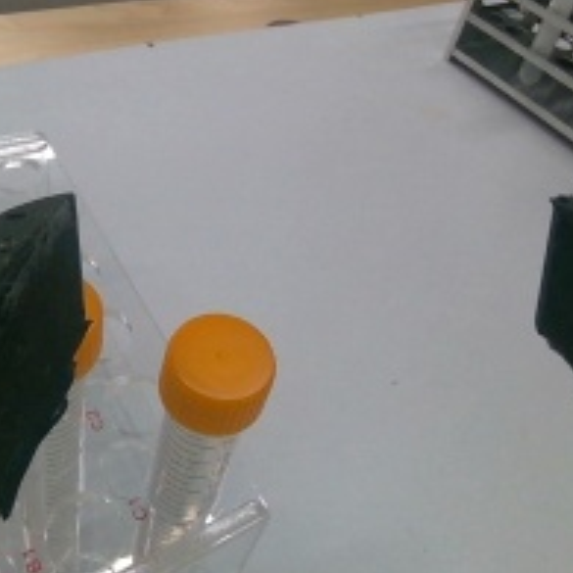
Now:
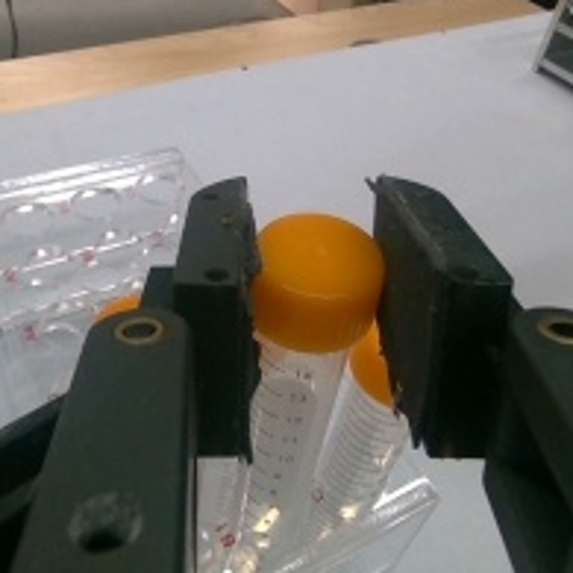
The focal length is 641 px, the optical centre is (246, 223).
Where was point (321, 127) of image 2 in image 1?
[224, 111]
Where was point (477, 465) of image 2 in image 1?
[345, 463]
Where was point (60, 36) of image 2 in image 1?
out of view
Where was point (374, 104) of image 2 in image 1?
[282, 88]
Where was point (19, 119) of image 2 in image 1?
out of view
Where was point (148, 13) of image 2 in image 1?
out of view
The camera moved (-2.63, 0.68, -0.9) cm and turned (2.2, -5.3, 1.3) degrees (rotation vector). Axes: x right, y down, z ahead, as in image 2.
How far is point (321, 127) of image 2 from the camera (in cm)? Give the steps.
Match in image 1: (224, 111)
Lens distortion: small
With the camera's turn undone = (224, 111) rotated by (-2.2, 5.3, -1.3) degrees = (281, 136)
Shift in x = 281 - 321 = -40 px
Pixels from centre = 281 - 246 = 35 px
Depth = (focal length * move right - pixels from centre * move ahead) / shift = (641 * (-2.63) - 35 * (-0.9)) / (-40) = (-1685.83 - (-31.5)) / (-40) = -1654.33 / (-40) = 41.4 cm
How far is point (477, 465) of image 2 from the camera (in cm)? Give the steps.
Match in image 1: (345, 463)
Lens distortion: small
With the camera's turn undone = (345, 463) rotated by (-2.2, 5.3, -1.3) degrees = (415, 493)
Shift in x = 415 - 477 = -62 px
Pixels from centre = 415 - 246 = 169 px
Depth = (focal length * move right - pixels from centre * move ahead) / shift = (641 * (-2.63) - 169 * (-0.9)) / (-62) = (-1685.83 - (-152.1)) / (-62) = -1533.73 / (-62) = 24.7 cm
